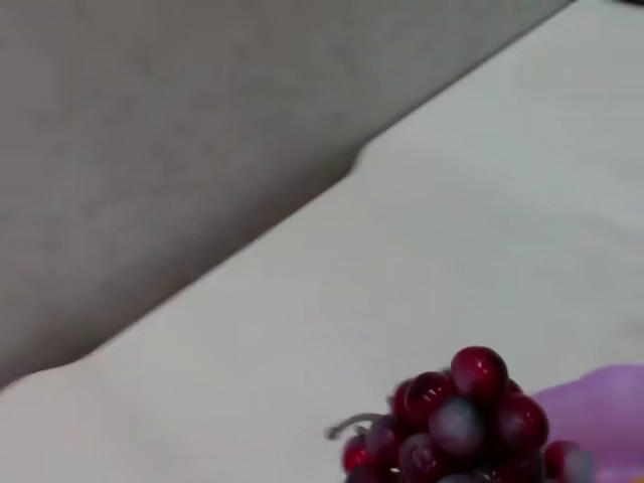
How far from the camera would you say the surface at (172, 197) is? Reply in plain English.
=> Looks like 55.5 centimetres.
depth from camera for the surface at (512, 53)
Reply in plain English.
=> 75.9 centimetres from the camera.
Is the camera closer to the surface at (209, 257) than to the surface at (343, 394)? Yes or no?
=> No.
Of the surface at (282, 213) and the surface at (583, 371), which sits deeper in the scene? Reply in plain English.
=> The surface at (282, 213) lies farther out.
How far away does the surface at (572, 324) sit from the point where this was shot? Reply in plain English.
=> 47.9 centimetres from the camera.
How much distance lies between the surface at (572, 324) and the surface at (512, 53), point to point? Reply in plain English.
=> Roughly 41.0 centimetres.
